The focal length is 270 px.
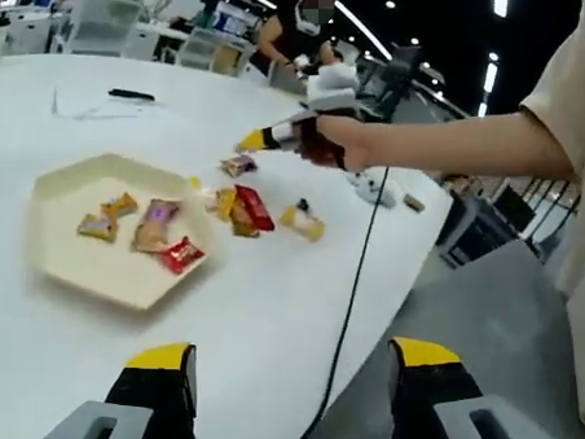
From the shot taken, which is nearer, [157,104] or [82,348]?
[82,348]

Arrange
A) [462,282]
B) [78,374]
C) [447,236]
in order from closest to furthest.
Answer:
1. [78,374]
2. [462,282]
3. [447,236]

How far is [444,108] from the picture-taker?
15.463 ft

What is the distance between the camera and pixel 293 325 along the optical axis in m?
0.27

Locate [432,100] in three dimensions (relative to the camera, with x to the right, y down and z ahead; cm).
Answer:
(293.6, -246.4, 480.1)

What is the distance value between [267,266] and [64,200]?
0.837ft

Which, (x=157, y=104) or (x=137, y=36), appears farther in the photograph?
(x=137, y=36)

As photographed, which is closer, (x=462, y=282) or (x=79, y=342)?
(x=79, y=342)

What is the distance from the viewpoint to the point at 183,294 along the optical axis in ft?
0.78

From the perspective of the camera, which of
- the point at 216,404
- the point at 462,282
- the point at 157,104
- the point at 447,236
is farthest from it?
the point at 447,236

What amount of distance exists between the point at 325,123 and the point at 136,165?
0.25m

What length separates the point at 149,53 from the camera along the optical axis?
213.8 cm

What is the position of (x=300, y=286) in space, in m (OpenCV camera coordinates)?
(0.010, 0.081, 0.325)

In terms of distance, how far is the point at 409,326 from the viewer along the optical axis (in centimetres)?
36.4

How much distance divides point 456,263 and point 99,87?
3.39 metres

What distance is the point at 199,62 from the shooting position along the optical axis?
2586 mm

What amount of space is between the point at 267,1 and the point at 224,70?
2363 mm

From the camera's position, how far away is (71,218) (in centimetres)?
21.8

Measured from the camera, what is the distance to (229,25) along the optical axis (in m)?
4.14

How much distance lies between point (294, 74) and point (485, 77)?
161.56 inches

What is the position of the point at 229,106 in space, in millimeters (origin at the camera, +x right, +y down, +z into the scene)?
(-192, -345, 779)

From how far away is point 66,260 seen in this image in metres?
0.18

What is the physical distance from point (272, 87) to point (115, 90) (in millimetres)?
1190
